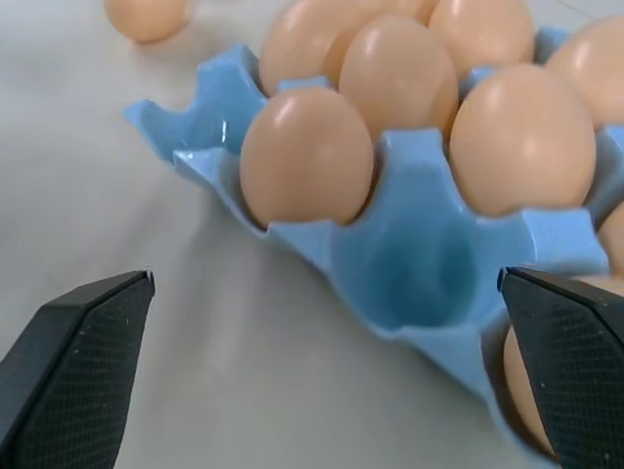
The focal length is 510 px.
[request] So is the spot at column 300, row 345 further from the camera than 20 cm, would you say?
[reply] No.
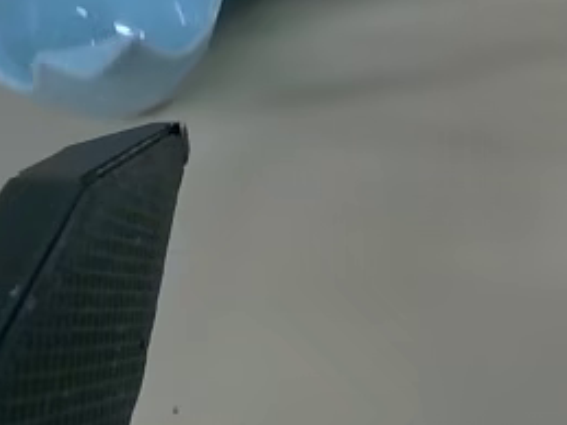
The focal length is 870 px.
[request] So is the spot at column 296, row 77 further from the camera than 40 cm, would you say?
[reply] No.
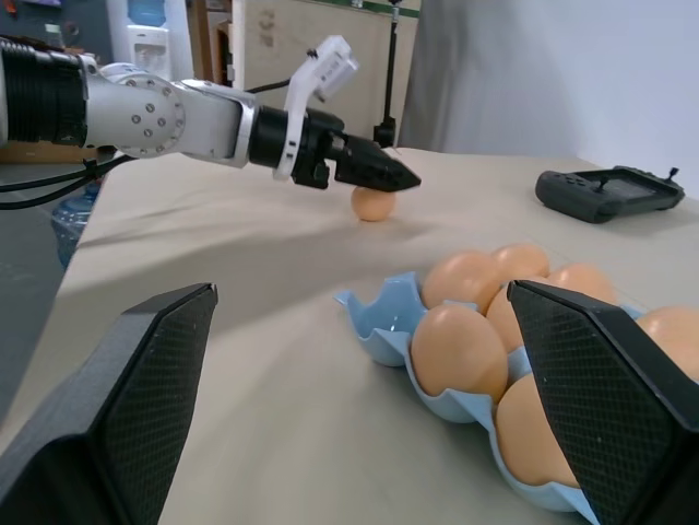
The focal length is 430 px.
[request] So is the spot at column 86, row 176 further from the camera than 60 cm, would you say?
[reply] No.
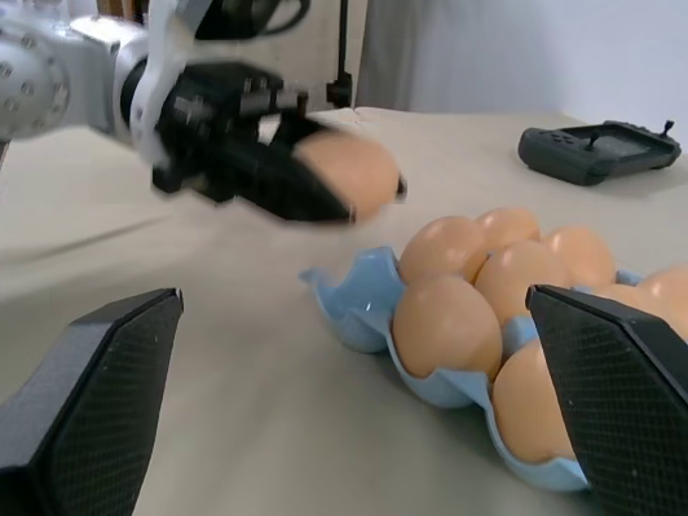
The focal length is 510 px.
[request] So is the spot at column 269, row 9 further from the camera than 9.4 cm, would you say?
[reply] Yes.
